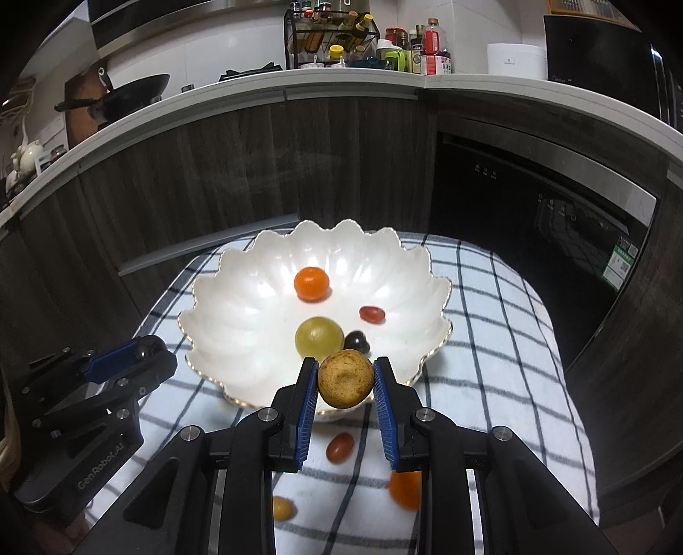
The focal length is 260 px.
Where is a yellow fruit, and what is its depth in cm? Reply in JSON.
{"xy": [283, 508], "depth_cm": 14.1}
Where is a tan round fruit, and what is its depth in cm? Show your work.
Location: (346, 378)
Endpoints: (343, 349), (348, 408)
Apparent span = sqrt((348 - 343)^2 + (408 - 349)^2) = 59 px
Physical span: about 2.5 cm
Depth = focal length * physical span / apparent span = 260 * 2.5 / 59 = 11.0 cm
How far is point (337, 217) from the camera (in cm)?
72.6
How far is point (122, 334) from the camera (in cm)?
68.0
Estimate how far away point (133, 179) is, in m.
0.446
